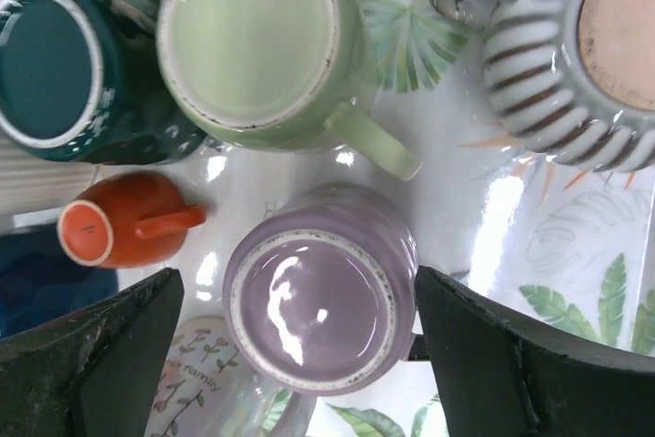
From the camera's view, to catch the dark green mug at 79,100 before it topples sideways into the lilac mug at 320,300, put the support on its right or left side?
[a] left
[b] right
b
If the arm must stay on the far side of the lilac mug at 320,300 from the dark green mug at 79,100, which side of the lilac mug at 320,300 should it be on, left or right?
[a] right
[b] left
a
